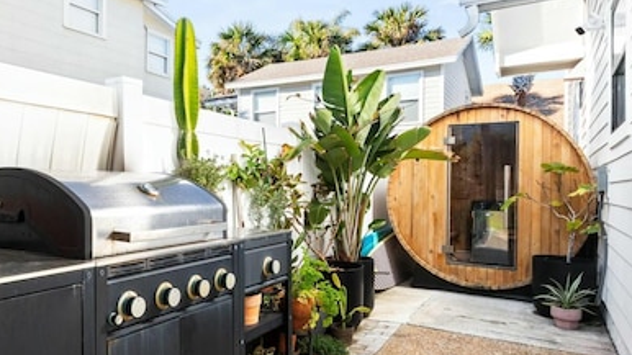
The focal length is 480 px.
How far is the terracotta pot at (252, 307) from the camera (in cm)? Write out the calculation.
Edge pixels: (252, 294), (252, 325)
Real span ≈ 16.6 cm
Span in the image = 325 - 294 = 31 px
Distance from the camera = focal length · real span / span in the image = 480 · 16.6 / 31 = 257.0 cm
